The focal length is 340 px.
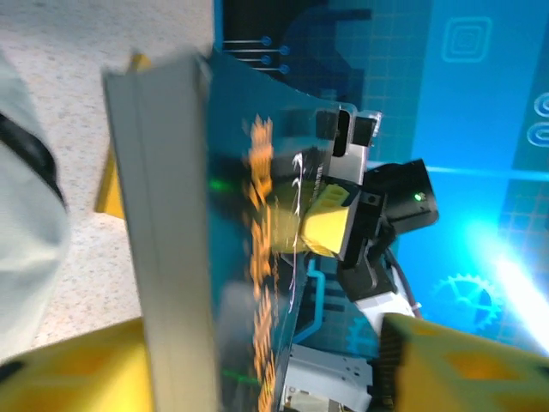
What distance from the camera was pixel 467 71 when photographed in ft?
2.065

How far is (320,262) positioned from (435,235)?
267 mm

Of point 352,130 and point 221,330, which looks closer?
point 221,330

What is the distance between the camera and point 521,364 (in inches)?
2.49

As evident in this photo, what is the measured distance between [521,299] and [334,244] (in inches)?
28.78

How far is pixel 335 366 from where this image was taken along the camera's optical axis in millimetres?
510

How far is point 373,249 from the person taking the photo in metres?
0.369

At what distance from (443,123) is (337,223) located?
1.817 feet

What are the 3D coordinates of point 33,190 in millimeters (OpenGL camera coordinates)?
(-175, 11, -240)

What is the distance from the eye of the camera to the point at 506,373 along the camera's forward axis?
2.46 inches

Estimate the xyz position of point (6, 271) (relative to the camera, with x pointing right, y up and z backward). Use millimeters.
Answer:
(-178, -44, -220)

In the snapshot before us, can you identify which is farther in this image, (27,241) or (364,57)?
(364,57)

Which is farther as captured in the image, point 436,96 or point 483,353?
point 436,96

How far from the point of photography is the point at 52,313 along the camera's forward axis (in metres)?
0.340

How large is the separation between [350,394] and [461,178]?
0.479 meters

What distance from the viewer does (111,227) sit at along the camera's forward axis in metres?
0.416

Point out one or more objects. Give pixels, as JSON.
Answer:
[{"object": "book", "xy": [240, 257]}]

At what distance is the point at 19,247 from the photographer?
22.6 cm
